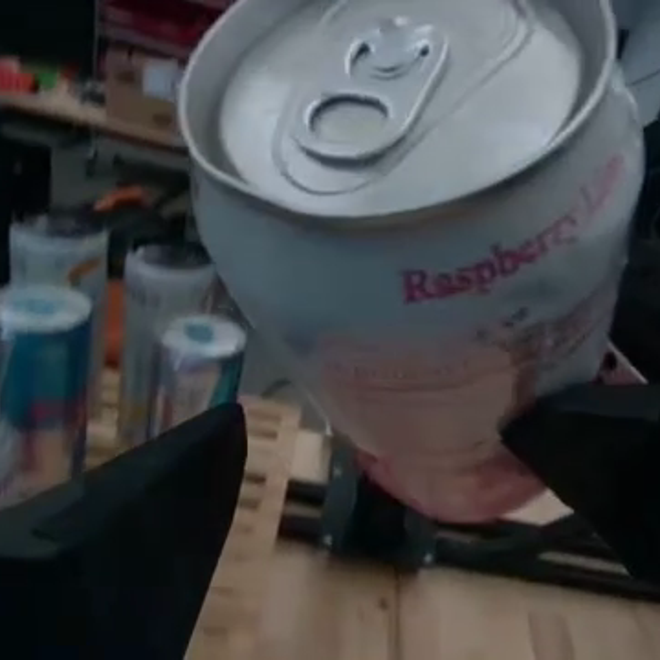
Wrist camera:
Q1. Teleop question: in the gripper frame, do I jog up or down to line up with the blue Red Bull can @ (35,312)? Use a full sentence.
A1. To aim directly at the blue Red Bull can @ (35,312), the end effector must shift, in its own frame, down.

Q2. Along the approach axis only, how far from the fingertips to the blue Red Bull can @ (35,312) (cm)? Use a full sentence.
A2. The axial distance from the jaws to the blue Red Bull can @ (35,312) is 22.2 centimeters.

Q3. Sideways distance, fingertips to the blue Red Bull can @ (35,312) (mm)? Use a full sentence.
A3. Measured left/right from the fingertips, the blue Red Bull can @ (35,312) sits 225 millimeters to the left.

